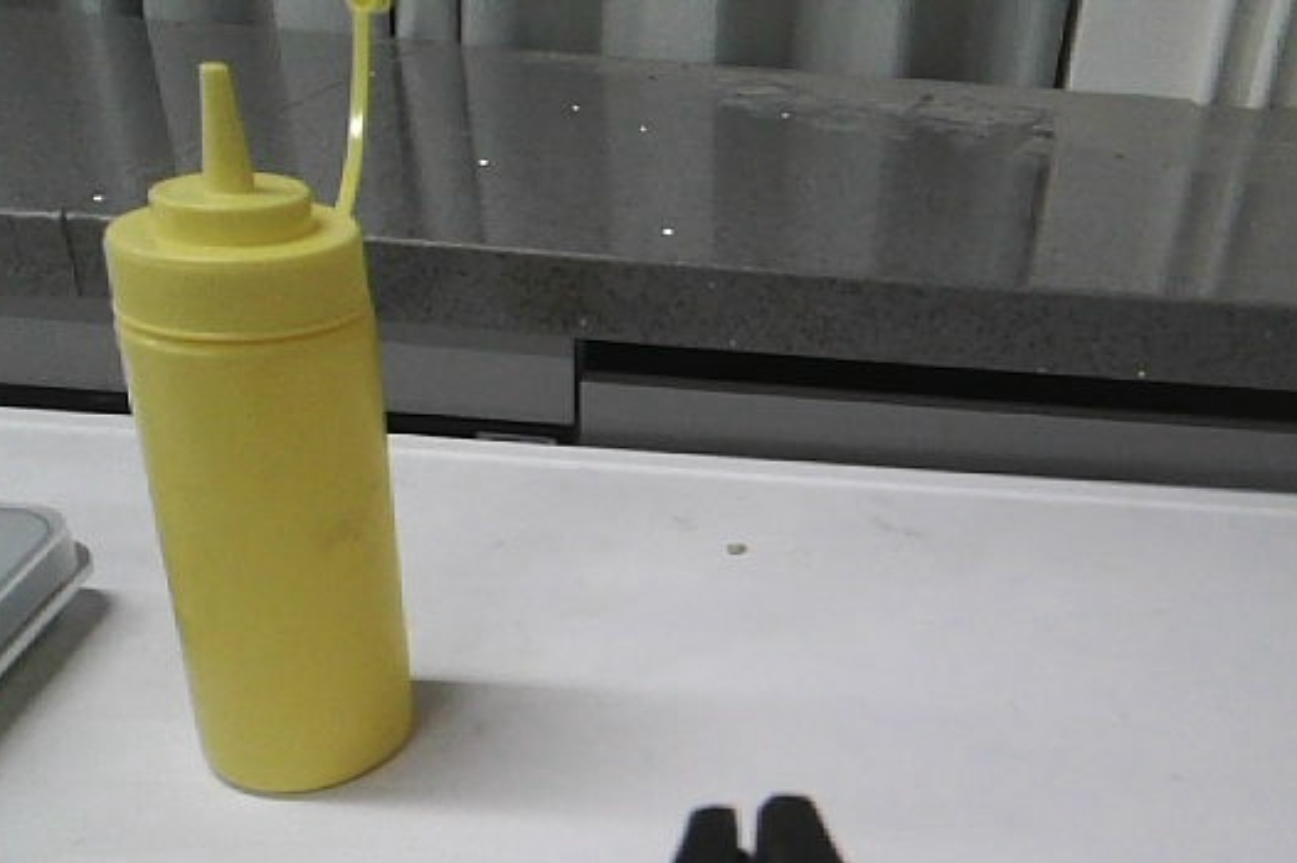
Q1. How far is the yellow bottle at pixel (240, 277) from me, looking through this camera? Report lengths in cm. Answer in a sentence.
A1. From the viewpoint of this photo, the yellow bottle at pixel (240, 277) is 28.5 centimeters away.

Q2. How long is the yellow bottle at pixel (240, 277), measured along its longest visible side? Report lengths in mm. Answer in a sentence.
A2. End to end, the yellow bottle at pixel (240, 277) spans about 194 millimeters.

